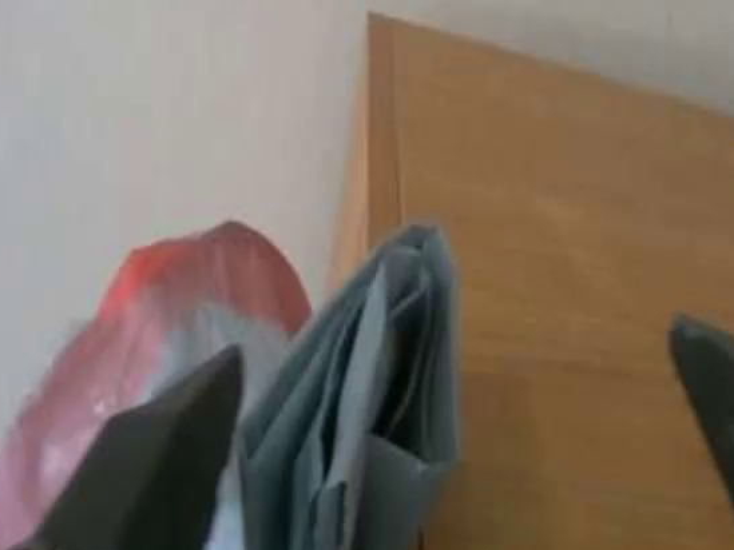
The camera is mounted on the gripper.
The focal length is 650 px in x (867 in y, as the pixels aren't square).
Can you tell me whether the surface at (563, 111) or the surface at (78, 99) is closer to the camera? That would be the surface at (563, 111).
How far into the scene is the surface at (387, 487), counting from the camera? 12.0 centimetres, roughly.
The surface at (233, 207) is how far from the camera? Maybe 45.7 centimetres.
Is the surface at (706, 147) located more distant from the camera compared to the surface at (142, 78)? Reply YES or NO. NO
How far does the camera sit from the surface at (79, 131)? Around 43.3 centimetres.
